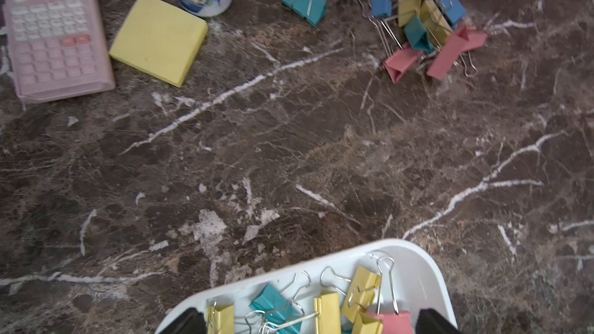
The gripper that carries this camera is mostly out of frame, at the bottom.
For alignment with the calculator, the direction of travel is left.
For alignment with the yellow clip located at (368,328), the direction of travel is right.
Your fingertips get to the blue clip located at (307,7) if you move the hand 0.1 in left, 5.9 in up and 10.7 in forward.
